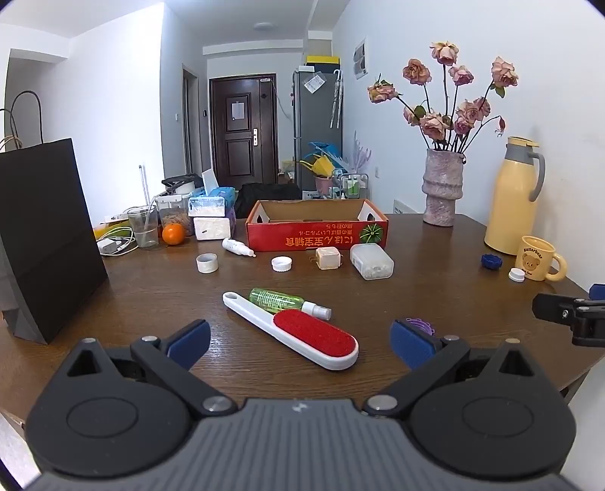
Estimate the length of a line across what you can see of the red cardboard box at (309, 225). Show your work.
True size: about 33.1 cm
Edges: (246, 226), (387, 224)
Apparent size = sqrt((387 - 246)^2 + (226 - 224)^2) = 141 px
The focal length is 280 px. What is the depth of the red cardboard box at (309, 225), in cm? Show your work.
Depth = focal length * true size / apparent size = 280 * 33.1 / 141 = 65.7 cm
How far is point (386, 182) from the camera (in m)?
1.991
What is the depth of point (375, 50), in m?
1.803
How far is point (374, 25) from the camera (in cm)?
169.8
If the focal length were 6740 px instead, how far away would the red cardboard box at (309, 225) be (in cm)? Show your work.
Depth = focal length * true size / apparent size = 6740 * 33.1 / 141 = 1582.2 cm
